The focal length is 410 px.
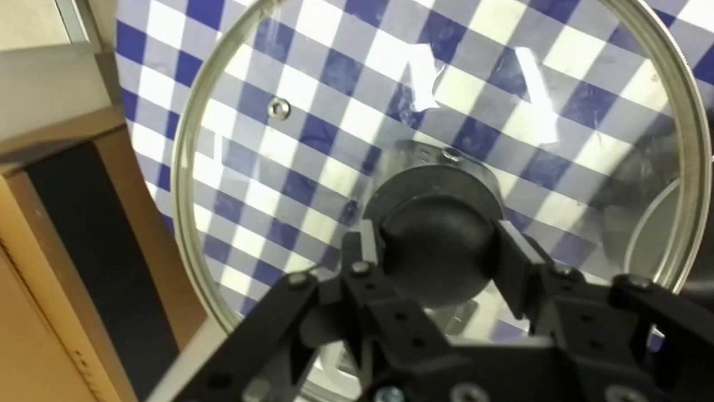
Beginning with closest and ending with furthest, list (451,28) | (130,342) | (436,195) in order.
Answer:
(436,195) < (451,28) < (130,342)

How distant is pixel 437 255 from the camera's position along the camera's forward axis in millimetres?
159

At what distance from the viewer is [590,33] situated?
409 millimetres

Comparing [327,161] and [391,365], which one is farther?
[327,161]

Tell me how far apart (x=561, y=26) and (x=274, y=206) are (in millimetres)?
404

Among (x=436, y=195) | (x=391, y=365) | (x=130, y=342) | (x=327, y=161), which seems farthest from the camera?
(x=130, y=342)

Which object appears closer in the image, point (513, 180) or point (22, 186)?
point (513, 180)

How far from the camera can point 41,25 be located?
1.310 m

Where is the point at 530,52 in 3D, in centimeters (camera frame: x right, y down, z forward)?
(17.8, -15.7, 42.7)

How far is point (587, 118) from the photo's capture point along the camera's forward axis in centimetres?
44.2

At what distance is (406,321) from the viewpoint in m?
0.095

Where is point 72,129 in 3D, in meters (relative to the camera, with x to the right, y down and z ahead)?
(-0.686, -0.175, 0.981)

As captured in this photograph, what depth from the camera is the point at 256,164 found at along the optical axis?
551mm

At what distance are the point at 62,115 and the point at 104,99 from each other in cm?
18.1

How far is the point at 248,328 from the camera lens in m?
0.099

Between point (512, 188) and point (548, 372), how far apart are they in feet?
1.418

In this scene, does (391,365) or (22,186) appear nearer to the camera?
(391,365)

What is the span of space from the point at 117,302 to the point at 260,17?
885mm

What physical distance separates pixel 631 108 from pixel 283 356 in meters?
0.470

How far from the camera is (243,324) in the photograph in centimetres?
10.0

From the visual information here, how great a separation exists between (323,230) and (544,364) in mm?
491

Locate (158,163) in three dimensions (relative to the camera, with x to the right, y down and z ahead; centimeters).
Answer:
(-28.6, -5.6, 58.3)

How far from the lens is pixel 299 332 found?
106 millimetres
